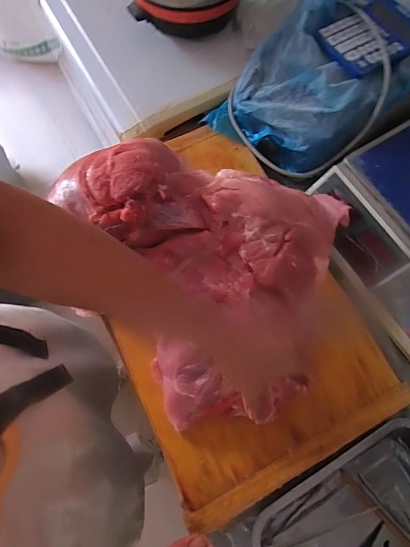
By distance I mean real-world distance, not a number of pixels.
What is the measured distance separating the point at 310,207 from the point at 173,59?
515mm

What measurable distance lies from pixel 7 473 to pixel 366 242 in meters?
0.551

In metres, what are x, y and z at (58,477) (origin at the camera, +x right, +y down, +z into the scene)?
(-0.185, 0.258, 0.454)

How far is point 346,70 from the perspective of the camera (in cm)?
51.6

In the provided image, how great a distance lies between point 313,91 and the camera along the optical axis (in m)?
0.541

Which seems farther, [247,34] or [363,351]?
[247,34]

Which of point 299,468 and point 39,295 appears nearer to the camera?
point 39,295

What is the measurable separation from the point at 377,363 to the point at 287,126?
0.411 meters

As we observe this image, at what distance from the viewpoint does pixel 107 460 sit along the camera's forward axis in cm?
60.4

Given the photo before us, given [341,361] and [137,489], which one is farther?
[137,489]

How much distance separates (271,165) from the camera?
0.613 metres

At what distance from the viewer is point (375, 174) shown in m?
0.522

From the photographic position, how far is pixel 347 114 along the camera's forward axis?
1.711ft

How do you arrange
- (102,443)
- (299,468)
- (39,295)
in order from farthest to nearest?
(102,443) > (299,468) > (39,295)

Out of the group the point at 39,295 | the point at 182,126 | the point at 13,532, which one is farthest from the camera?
the point at 182,126

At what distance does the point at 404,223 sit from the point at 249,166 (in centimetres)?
27.8

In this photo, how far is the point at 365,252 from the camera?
542 mm

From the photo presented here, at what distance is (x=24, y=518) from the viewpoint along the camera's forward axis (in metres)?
0.394

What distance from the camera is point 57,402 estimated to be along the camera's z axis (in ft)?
1.544

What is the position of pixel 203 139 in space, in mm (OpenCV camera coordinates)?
(-1, -257, 634)

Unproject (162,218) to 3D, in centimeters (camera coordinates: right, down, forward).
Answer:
(-6.2, -8.2, 50.3)

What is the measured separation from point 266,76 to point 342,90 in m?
0.142

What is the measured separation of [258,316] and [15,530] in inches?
13.97
